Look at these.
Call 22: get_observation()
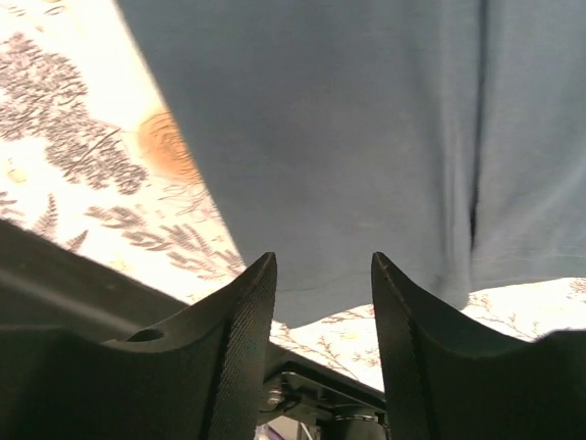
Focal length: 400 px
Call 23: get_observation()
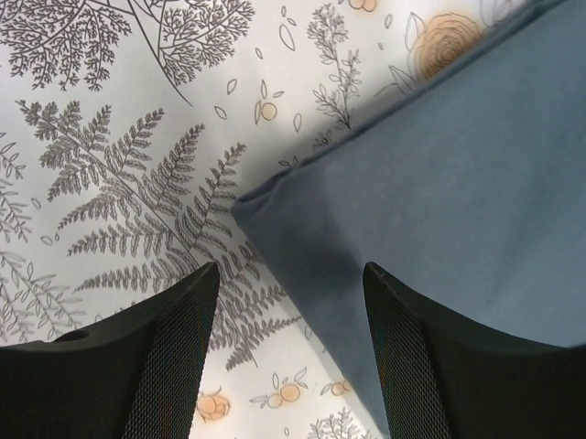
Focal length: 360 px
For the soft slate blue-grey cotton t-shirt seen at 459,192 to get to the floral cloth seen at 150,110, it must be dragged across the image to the left.
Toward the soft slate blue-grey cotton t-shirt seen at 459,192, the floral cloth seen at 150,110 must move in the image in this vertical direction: down.
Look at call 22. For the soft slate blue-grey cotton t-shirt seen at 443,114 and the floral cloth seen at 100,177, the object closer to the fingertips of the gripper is the soft slate blue-grey cotton t-shirt.
